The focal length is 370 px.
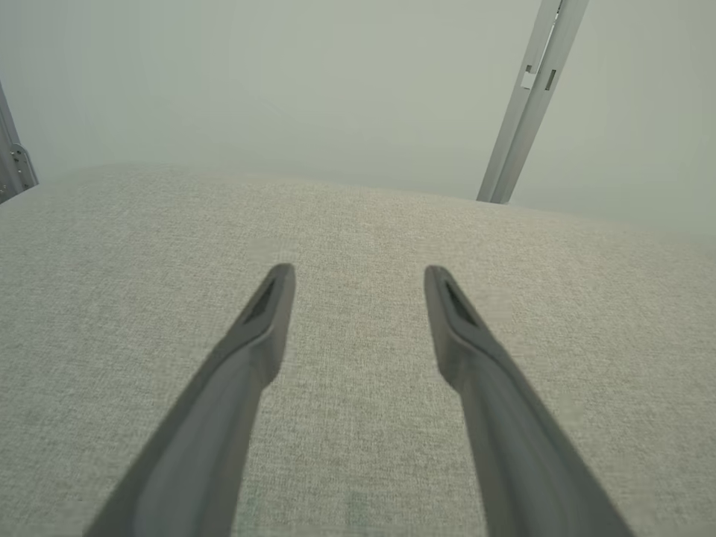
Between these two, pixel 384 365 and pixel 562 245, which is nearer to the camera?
pixel 384 365

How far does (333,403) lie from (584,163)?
75.8 cm

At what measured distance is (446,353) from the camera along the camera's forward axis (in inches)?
3.47

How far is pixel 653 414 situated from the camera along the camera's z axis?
219mm

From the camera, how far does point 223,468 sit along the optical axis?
6.3cm

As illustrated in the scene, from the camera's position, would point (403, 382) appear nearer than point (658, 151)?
Yes

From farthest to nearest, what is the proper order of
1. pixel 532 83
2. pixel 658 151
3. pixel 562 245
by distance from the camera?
pixel 658 151
pixel 532 83
pixel 562 245

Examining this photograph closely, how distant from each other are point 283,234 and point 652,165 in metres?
0.789

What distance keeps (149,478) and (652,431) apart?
0.858 ft

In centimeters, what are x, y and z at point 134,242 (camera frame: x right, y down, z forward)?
(-18.1, -2.1, 28.4)

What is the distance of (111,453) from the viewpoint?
0.165m

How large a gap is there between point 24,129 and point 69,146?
0.307ft

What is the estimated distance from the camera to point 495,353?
7.8cm

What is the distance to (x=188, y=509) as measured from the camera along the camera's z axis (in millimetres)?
54

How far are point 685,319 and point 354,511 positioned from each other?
30.4cm

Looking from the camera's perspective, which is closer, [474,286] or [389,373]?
[389,373]

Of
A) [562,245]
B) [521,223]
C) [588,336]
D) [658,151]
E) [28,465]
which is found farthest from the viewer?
[658,151]

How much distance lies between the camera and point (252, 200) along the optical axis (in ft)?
1.208

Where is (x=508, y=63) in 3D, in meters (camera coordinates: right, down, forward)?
(0.260, -0.356, 0.620)

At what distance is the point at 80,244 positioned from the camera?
0.913 feet

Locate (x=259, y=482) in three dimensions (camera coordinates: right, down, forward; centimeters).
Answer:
(-4.5, 9.8, 16.5)

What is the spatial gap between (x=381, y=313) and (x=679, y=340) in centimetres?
22.6

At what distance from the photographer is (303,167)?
0.734 meters
